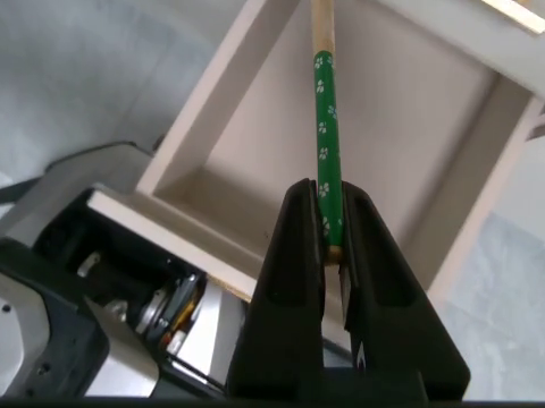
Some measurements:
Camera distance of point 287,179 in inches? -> Approx. 20.5 inches.
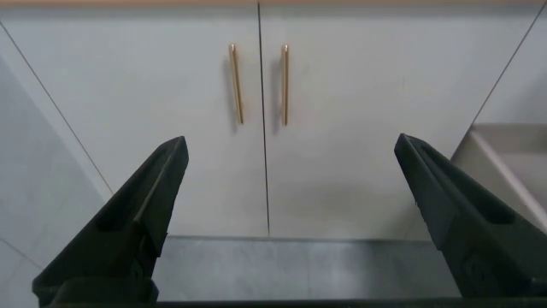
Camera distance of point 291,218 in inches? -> Approx. 28.3 inches.
